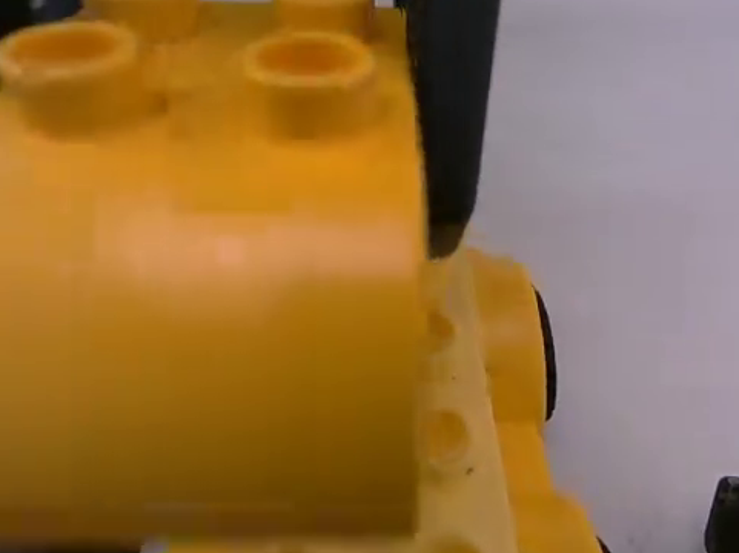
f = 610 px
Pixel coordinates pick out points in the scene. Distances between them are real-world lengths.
Question: Estimate the distance that separates point (698,132) and point (185,26).
Answer: Roughly 17.4 centimetres in a straight line.

Question: In this picture, how far from the camera is point (638,420)?
Answer: Point (638,420) sits about 11.5 centimetres away.

Question: From the camera, how far is point (698,132)?
Answer: The camera is 18.2 centimetres from point (698,132).

Question: In terms of distance to the camera, which is greater: point (123,395) or point (437,311)?
Answer: Looks like point (437,311).

